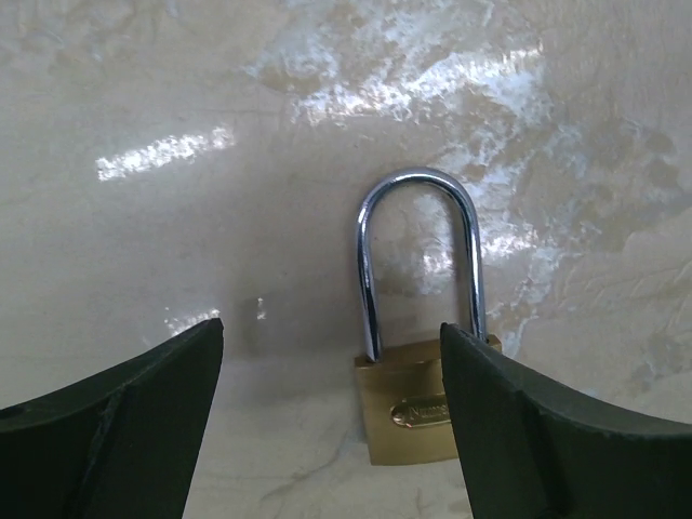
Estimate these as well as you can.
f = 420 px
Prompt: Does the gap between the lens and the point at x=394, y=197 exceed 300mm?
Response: Nope

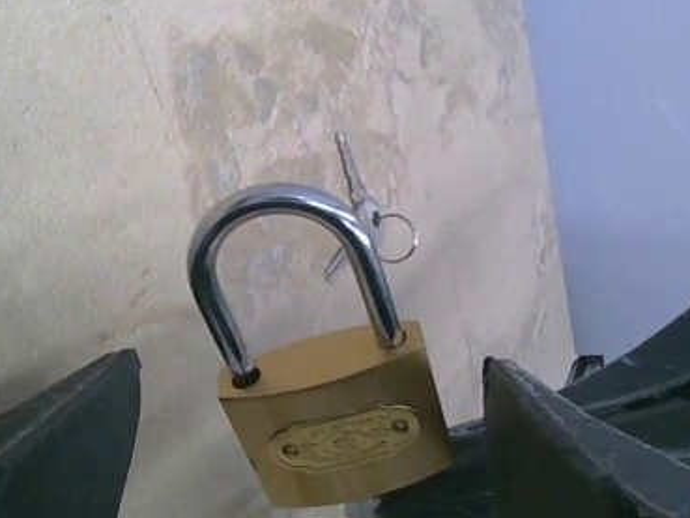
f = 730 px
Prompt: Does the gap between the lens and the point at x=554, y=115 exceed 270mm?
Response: Yep

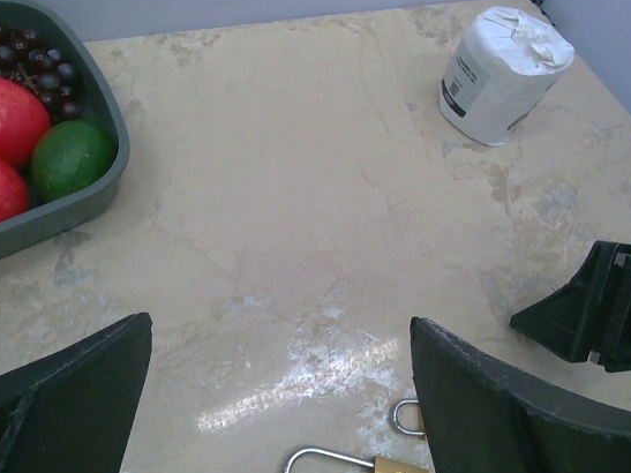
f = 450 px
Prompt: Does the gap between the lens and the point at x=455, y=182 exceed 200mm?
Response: Yep

